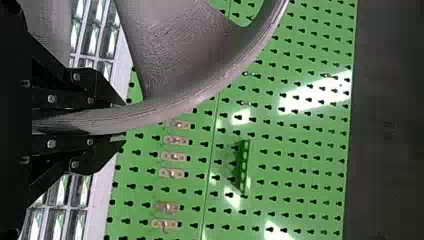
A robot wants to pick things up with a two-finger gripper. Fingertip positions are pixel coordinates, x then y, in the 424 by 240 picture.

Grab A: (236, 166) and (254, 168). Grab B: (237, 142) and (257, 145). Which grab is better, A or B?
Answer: A

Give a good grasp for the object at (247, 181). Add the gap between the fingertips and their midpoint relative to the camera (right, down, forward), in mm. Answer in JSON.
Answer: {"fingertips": [[236, 160], [255, 164]], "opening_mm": 63, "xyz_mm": [100, 125, 660]}

